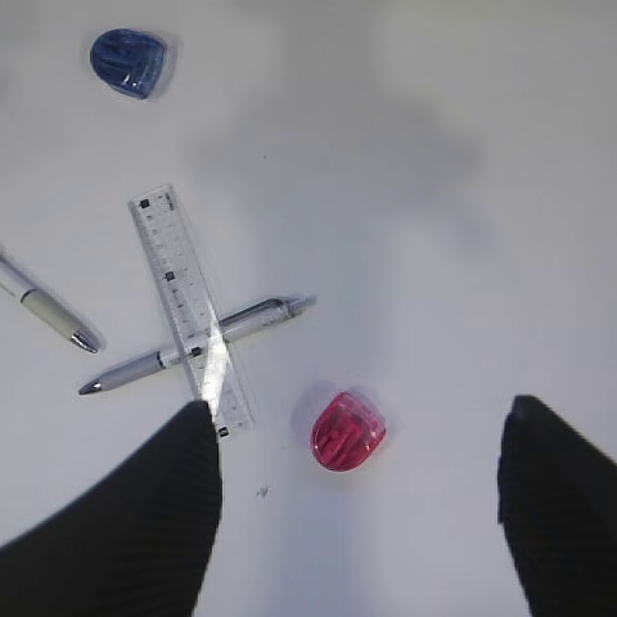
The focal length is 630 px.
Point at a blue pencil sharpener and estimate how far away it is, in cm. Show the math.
Location: (129, 62)
Edge pixels: (112, 88), (140, 33)
Span in the image = sqrt((140 - 112)^2 + (88 - 33)^2) = 62 px
Physical span ≈ 3.8 cm
Distance from the camera = focal length * physical span / span in the image = 630 * 3.8 / 62 = 38.6 cm
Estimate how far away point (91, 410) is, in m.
0.390
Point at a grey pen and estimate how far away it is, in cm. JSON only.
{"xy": [250, 320], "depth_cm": 37.9}
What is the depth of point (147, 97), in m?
0.397
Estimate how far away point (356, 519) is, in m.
0.375
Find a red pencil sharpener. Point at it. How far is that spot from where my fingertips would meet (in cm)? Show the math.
Where the fingertips would meet: pixel (354, 416), depth ≈ 12.1 cm
Red pencil sharpener: pixel (347, 431), depth ≈ 36.5 cm
Ahead = object depth - fingertip depth = 36.5 - 12.1 = 24.4 cm
Right of the fingertips ≈ -0.7 cm
Down from the fingertips ≈ 6.0 cm
Total distance = sqrt(ahead^2 + right^2 + down^2) = sqrt(24.4^2 + (-0.7)^2 + 6.0^2) = 25.1 cm
